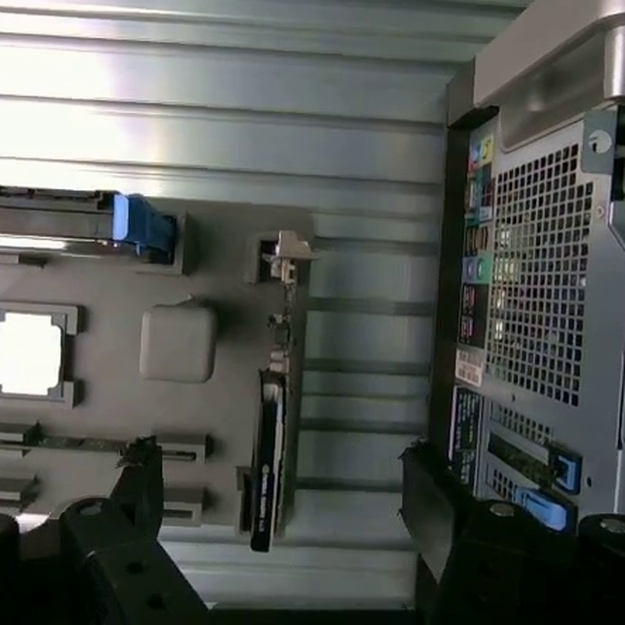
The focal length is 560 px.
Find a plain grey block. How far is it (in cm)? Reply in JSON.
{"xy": [178, 332], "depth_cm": 21.7}
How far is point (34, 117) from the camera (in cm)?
35.9
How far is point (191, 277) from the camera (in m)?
0.357
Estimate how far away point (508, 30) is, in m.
0.269
